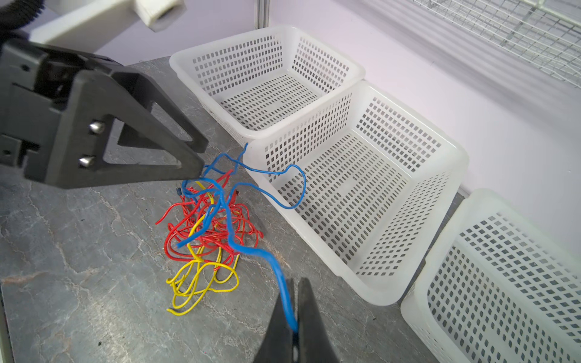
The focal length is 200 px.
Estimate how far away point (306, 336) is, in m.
0.062
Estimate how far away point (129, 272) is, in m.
0.284
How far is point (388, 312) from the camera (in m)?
0.310
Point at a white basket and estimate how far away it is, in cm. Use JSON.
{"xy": [384, 167], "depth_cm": 45.8}
